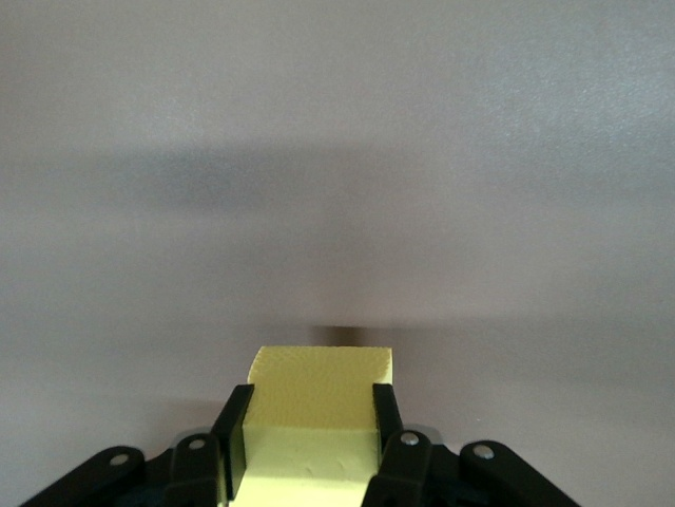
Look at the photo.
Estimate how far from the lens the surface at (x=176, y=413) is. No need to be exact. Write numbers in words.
twenty-five centimetres

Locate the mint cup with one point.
not in frame

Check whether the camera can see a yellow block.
yes

